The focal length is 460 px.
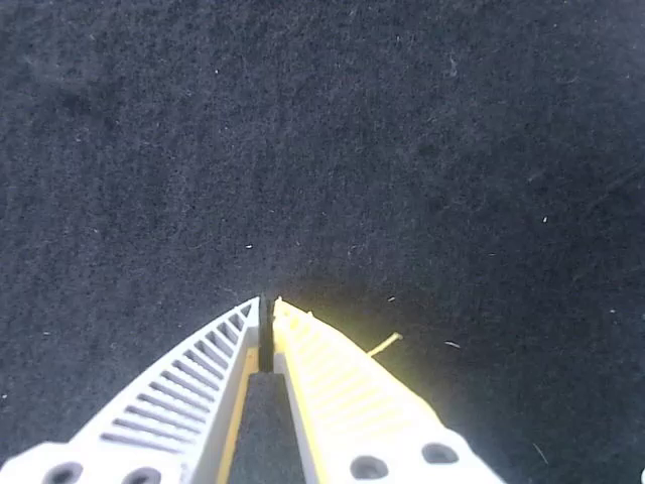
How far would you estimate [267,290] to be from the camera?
0.140 m

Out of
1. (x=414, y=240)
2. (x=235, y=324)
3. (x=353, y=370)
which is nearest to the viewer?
(x=353, y=370)

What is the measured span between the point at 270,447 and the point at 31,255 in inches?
3.80

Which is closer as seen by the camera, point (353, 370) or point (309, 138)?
point (353, 370)

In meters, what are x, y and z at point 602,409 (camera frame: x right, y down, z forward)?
(0.080, 0.048, 0.127)

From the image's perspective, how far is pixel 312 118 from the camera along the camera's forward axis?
14.7 cm

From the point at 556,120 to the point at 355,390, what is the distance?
0.106 m

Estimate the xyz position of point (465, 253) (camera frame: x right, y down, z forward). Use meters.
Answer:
(0.046, 0.005, 0.137)

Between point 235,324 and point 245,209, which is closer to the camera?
point 235,324

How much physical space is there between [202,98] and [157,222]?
0.043m

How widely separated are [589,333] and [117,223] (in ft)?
0.476

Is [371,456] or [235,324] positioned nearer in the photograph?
[371,456]

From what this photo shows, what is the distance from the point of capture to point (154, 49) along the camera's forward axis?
15.6 cm

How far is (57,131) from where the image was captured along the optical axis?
0.154 meters

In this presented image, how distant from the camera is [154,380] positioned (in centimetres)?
9.1

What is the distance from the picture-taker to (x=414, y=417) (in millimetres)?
82

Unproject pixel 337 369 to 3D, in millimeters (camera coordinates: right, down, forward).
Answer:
(5, 28, 97)

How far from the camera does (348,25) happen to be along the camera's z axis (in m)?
0.152

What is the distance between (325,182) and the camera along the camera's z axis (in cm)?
14.4

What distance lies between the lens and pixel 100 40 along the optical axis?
6.23 inches

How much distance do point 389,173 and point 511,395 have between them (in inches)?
2.87

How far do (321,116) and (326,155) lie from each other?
0.043 ft

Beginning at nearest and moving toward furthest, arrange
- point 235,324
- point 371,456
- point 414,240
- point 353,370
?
point 371,456, point 353,370, point 235,324, point 414,240
